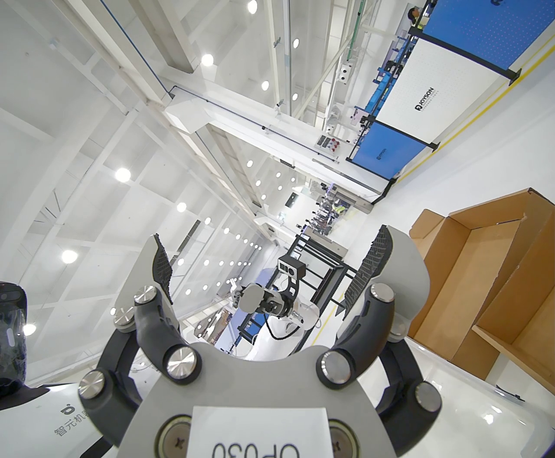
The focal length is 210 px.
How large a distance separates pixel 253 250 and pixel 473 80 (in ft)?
19.694

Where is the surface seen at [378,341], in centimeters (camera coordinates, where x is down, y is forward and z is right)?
(3.9, 6.5, 3.6)

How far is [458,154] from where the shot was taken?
89.33 inches

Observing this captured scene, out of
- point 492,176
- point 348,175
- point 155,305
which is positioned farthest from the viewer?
point 348,175

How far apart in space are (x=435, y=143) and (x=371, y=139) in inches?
39.57

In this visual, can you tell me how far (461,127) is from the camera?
256.4 centimetres

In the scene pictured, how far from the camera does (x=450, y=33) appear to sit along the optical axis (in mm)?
1910

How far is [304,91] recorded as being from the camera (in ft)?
16.868

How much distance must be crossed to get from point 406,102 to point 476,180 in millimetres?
1771

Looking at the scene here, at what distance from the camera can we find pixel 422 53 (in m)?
2.232

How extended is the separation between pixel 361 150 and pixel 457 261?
4.104 m

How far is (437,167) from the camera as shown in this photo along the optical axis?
2.670 metres

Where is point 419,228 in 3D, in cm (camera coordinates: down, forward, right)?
(2.2, 63.3, 47.5)

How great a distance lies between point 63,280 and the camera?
129.11 inches

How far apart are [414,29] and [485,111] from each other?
4.017 ft

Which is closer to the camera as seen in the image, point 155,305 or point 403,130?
point 155,305

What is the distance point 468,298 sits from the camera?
1.273 feet

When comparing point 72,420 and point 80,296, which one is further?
point 80,296

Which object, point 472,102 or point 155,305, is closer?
point 155,305

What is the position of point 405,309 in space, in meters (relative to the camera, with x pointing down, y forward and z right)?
(0.033, 0.075, 0.051)

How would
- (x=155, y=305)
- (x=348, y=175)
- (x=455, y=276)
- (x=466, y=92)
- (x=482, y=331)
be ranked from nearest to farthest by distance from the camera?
1. (x=155, y=305)
2. (x=482, y=331)
3. (x=455, y=276)
4. (x=466, y=92)
5. (x=348, y=175)

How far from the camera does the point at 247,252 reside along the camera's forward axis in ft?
21.915

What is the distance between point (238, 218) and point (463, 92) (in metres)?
5.549
